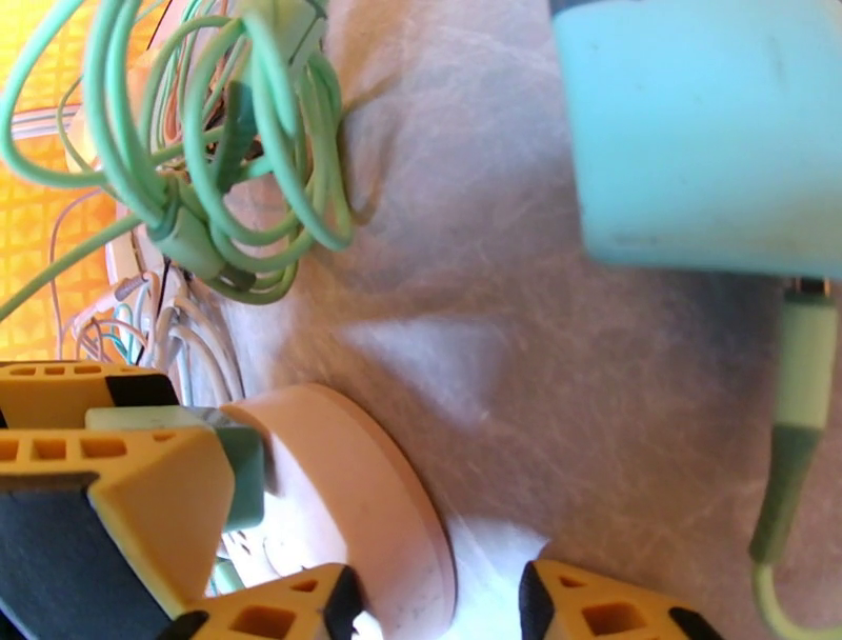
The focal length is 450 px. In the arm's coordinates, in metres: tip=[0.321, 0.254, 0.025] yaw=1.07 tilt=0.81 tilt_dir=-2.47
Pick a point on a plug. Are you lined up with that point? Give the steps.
Plug: at (239, 463)
Going straight down, the gripper lands at: (481, 538)
Offset right in the picture ≈ -0.039 m
Offset up in the picture ≈ 0.021 m
Picture right, in the arm's axes = (cos(yaw), sin(yaw)) = (cos(1.07), sin(1.07)) = (0.480, 0.877)
Picture up, in the arm's axes = (-sin(yaw), cos(yaw)) = (-0.877, 0.480)
Move = offset right × picture right + offset up × picture up = -0.039 × (0.480, 0.877) + 0.021 × (-0.877, 0.480) = (-0.037, -0.024) m
Target = tip + move = (0.321, 0.254) + (-0.037, -0.024) = (0.284, 0.230) m
Distance to move = √((-0.037)² + (-0.024)²) = 0.044 m
Lined up (within 0.02 m)? 0.044 ≥ 0.02, so no
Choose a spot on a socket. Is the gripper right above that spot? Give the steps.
Socket: at (363, 496)
Going straight down, the gripper lands at: (481, 538)
Offset right in the picture ≈ -0.020 m
Offset up in the picture ≈ 0.013 m
Picture right, in the arm's axes = (cos(yaw), sin(yaw)) = (cos(1.07), sin(1.07)) = (0.480, 0.877)
Picture up, in the arm's axes = (-sin(yaw), cos(yaw)) = (-0.877, 0.480)
Move = offset right × picture right + offset up × picture up = -0.020 × (0.480, 0.877) + 0.013 × (-0.877, 0.480) = (-0.021, -0.011) m
Target = tip + move = (0.321, 0.254) + (-0.021, -0.011) = (0.300, 0.243) m
Distance to move = √((-0.021)² + (-0.011)²) = 0.024 m
Lined up (within 0.02 m)? 0.024 ≥ 0.02, so no
